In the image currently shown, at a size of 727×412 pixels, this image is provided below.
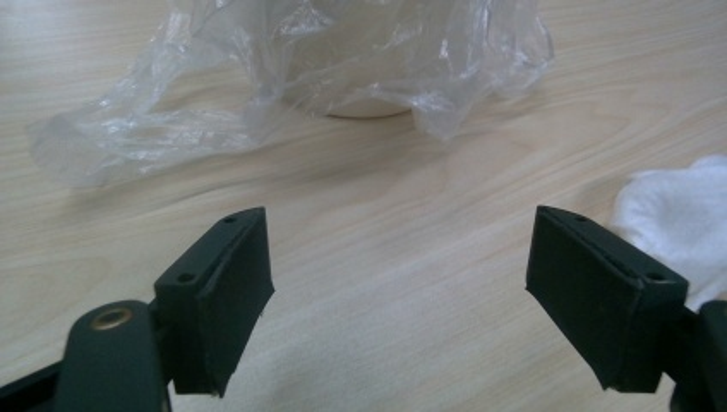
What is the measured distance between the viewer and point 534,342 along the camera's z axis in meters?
0.148

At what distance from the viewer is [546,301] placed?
9.2 cm

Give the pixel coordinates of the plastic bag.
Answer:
[283, 78]

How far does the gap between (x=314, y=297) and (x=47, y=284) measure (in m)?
0.105

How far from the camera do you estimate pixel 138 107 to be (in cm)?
20.3

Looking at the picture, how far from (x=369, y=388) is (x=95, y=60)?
0.245 m

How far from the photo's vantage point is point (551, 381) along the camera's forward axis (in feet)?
0.459

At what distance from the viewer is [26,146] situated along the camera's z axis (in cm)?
18.3

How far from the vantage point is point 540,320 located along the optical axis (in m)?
0.154

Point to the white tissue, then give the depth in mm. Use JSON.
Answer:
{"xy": [678, 213], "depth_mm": 156}

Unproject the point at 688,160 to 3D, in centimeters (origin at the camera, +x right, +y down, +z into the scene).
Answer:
(19.6, -2.7, 22.0)

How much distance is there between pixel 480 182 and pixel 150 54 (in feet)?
0.662

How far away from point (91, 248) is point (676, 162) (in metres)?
0.311

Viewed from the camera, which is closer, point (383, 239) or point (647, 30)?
point (383, 239)

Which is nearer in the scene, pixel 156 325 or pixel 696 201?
pixel 156 325

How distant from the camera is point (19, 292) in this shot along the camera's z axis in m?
0.142

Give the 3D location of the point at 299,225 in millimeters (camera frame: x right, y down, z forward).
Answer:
(-29, 9, 171)

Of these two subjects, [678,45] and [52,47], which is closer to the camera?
[52,47]

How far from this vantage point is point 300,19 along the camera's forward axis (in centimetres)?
16.1
